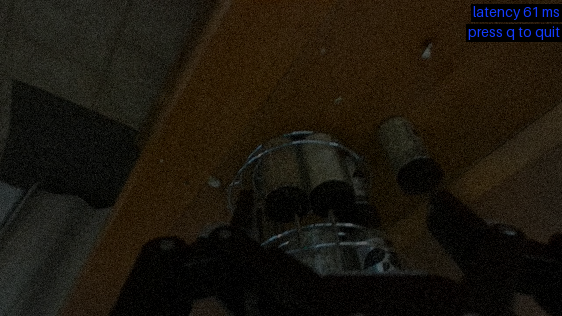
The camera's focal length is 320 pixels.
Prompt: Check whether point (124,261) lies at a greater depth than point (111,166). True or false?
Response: false

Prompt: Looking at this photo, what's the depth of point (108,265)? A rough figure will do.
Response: around 512 mm

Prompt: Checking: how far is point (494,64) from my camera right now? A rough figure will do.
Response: around 349 mm

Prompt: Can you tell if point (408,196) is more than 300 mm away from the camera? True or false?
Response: true

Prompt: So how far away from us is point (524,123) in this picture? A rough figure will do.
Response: around 409 mm

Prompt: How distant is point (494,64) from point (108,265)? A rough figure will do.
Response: around 598 mm

